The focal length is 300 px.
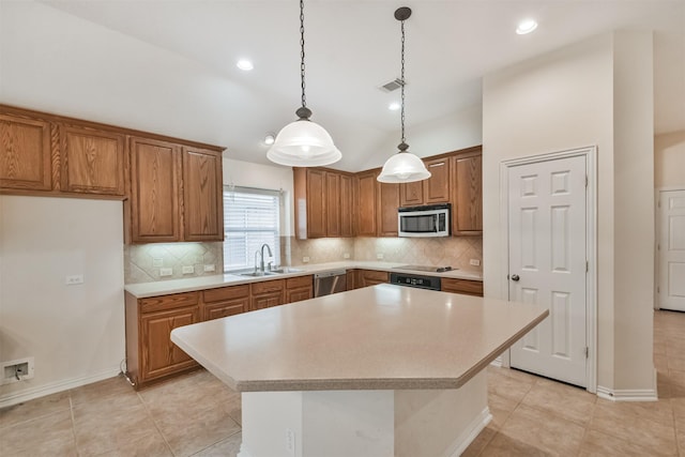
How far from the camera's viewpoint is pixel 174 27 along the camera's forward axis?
2.29 meters

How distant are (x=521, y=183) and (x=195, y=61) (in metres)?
3.29

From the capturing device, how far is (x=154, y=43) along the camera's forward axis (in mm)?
2496

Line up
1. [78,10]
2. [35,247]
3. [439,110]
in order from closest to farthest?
[78,10]
[35,247]
[439,110]

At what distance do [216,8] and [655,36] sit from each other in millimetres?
3559

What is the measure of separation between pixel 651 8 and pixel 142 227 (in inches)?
187

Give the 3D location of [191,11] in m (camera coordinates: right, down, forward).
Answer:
(-1.07, -1.53, 2.13)

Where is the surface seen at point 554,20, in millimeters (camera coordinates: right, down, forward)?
(1645, -1608, 2336)

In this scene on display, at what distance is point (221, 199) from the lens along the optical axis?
3.75 meters

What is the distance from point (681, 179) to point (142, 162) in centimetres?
771

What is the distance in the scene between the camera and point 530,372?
2953mm

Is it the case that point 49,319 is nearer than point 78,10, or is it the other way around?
point 78,10

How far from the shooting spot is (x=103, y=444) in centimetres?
209

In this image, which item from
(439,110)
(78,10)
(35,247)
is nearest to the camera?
(78,10)

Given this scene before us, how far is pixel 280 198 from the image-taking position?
15.7 ft

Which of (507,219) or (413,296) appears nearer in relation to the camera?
(413,296)

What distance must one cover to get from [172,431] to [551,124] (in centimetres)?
405

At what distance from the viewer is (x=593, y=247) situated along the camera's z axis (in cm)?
257

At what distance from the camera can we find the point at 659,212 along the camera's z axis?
502 cm

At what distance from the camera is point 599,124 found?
8.30 feet

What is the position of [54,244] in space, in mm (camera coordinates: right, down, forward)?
(-2710, 151, 2834)

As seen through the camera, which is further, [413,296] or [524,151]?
[524,151]

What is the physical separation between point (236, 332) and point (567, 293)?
9.32ft
